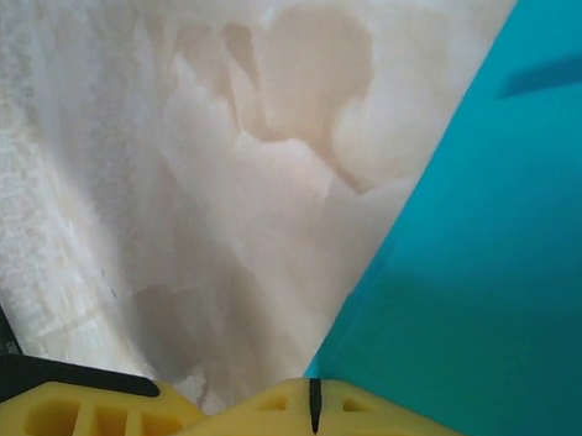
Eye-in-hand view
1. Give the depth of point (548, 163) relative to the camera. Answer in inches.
2.1 inches
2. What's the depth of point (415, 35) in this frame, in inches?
2.6 inches
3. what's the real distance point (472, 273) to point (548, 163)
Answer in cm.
1.8 centimetres
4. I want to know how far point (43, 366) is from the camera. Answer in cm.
12.0 centimetres
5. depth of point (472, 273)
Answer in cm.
6.4 centimetres
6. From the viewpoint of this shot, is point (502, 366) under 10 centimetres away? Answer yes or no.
Yes
